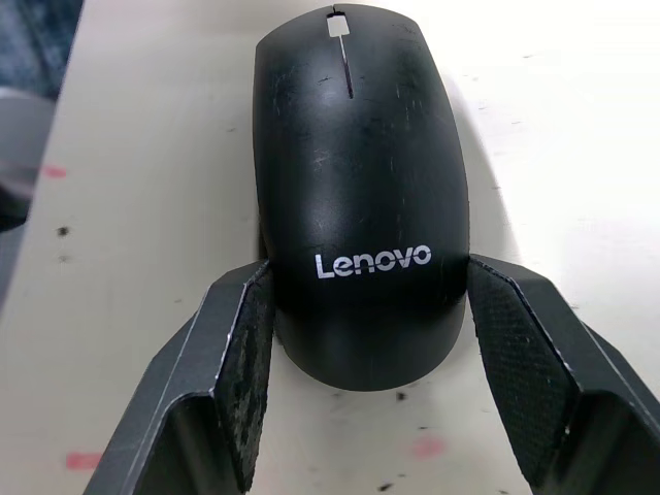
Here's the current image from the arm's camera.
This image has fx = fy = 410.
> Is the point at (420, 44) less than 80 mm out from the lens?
No
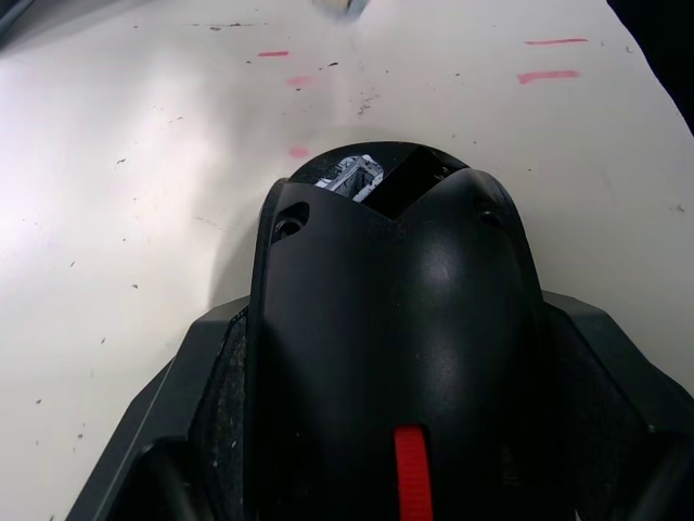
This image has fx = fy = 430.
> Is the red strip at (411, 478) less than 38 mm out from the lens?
No
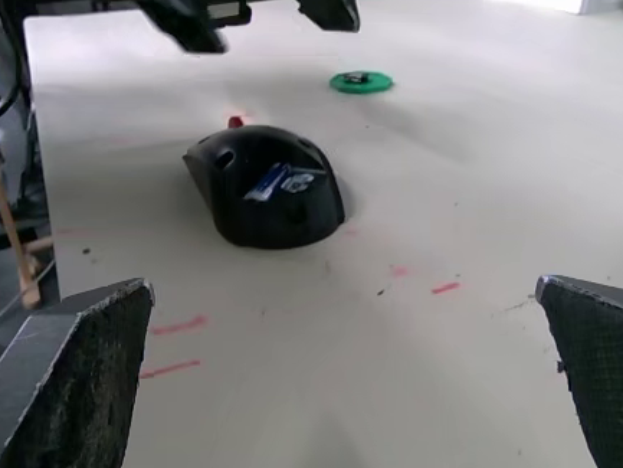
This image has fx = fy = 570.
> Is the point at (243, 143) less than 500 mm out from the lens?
Yes
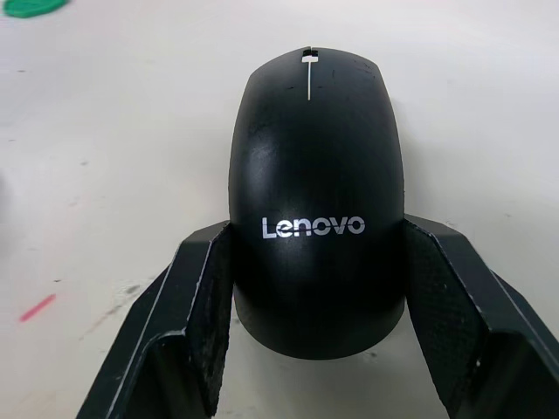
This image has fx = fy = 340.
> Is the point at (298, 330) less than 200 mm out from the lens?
Yes
